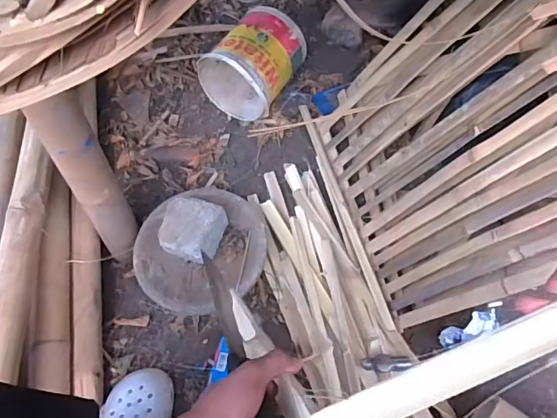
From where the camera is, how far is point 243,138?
1.070 meters

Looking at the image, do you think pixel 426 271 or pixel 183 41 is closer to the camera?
pixel 426 271

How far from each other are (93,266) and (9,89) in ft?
2.032

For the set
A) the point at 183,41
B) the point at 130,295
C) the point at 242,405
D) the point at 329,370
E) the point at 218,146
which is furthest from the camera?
the point at 183,41

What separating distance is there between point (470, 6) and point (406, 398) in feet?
2.233

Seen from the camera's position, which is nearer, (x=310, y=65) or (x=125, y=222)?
(x=125, y=222)

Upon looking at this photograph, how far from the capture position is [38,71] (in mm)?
311

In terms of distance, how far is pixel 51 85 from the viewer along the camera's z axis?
1.006 feet

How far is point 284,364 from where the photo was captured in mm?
437

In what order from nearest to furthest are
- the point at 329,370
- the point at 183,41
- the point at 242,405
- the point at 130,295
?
the point at 242,405 → the point at 329,370 → the point at 130,295 → the point at 183,41

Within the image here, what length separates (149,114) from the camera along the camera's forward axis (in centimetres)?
110.9

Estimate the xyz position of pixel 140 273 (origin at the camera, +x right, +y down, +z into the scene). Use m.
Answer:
(-0.254, 0.119, 0.858)

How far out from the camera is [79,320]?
2.687 feet

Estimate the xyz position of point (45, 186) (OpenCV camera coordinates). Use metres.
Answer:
(-0.418, -0.040, 0.832)

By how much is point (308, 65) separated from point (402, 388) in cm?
96.7

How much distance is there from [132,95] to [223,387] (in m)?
0.909

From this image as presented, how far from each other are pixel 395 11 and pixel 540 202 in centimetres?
61.0

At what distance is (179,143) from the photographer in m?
1.061

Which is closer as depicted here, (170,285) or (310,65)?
(170,285)

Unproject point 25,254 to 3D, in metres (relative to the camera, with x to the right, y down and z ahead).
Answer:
(-0.411, 0.074, 0.754)

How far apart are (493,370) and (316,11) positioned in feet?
3.744

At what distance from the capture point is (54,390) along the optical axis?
755mm

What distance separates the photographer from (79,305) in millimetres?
830
